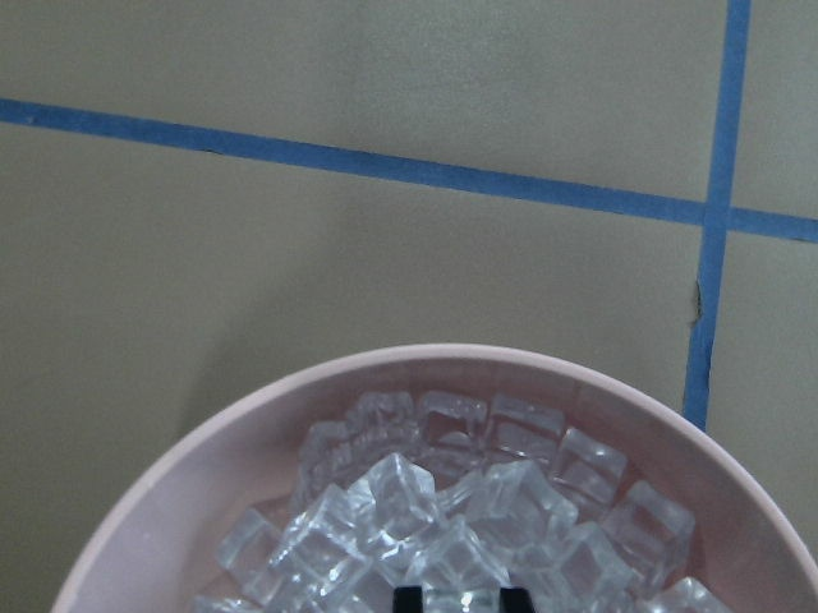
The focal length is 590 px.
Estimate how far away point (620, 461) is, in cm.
18.7
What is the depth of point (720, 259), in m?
0.25
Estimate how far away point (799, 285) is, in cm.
24.5
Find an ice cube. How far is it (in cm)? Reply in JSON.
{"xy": [648, 529], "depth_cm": 18.4}
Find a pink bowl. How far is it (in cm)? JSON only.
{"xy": [146, 561], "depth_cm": 16.5}
